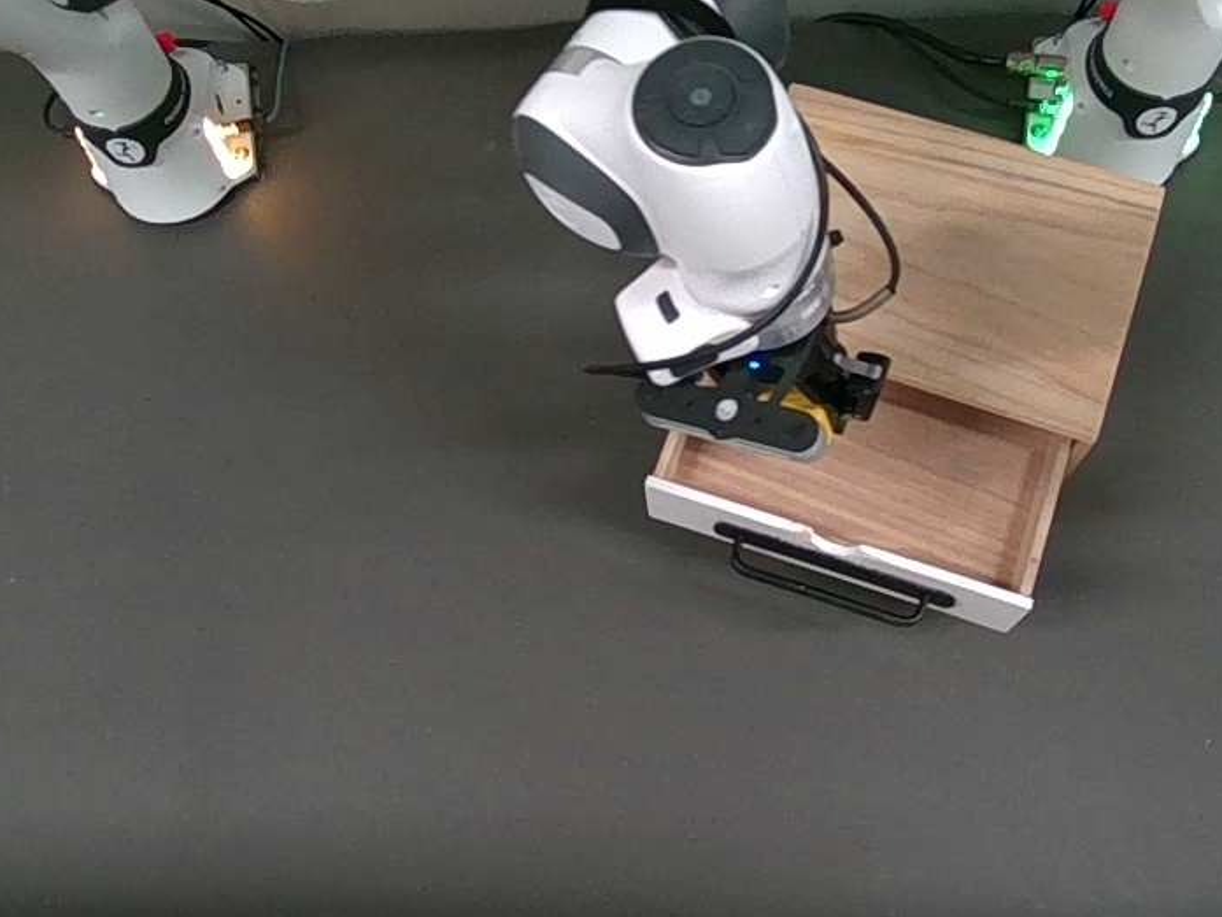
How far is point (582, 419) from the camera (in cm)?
116.5
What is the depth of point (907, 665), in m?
1.060
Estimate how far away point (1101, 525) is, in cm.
109.9
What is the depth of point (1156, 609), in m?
1.068
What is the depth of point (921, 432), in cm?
100.2
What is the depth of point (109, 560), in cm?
113.2
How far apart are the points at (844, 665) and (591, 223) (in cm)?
58.2
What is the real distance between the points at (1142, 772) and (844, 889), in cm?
28.7
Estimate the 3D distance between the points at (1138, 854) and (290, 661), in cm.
78.4
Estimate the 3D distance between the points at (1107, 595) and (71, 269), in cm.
112.9
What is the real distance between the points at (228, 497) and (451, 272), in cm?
33.4
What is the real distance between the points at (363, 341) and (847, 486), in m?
0.540
